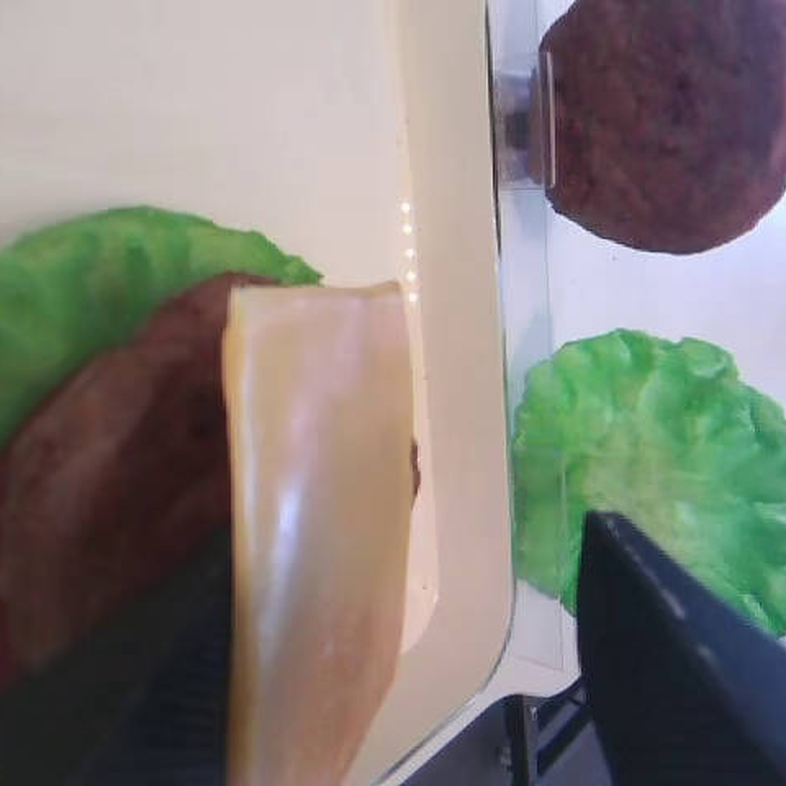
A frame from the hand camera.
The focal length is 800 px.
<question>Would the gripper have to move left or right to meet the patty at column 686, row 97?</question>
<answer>Right.</answer>
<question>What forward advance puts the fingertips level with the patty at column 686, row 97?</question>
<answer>14.8 cm.</answer>
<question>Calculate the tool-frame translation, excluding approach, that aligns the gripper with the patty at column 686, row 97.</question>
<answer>Right 7.8 cm / up 5.5 cm.</answer>
